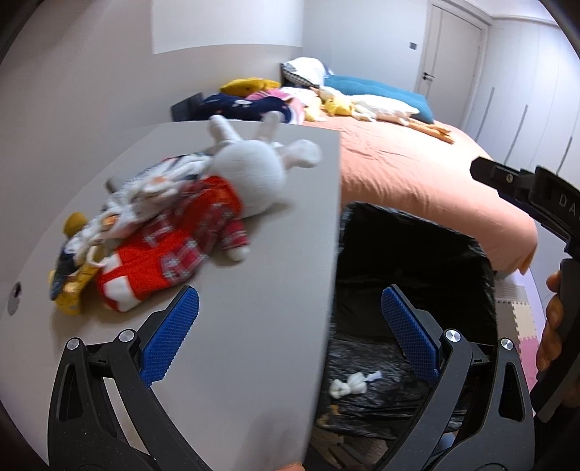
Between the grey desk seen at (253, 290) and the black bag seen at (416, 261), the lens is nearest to the grey desk.
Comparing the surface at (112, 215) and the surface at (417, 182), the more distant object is the surface at (417, 182).
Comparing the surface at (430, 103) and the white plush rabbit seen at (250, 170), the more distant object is the surface at (430, 103).
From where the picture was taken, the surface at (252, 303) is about 190 millimetres away.
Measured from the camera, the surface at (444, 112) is 2277 millimetres away.
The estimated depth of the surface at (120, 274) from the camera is 159 millimetres.
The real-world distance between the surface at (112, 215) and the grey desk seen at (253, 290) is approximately 161 millimetres.
